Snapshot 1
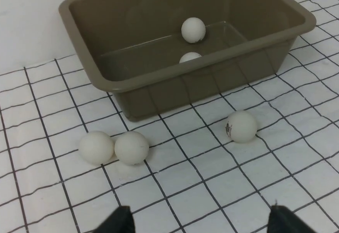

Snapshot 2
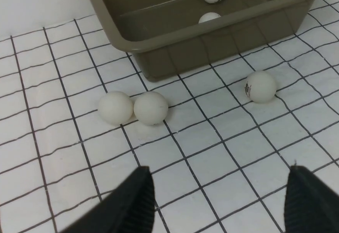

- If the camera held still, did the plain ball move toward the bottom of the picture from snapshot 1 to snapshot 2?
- no
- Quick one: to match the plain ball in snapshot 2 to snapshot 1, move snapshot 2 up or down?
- down
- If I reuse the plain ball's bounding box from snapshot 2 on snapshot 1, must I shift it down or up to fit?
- down
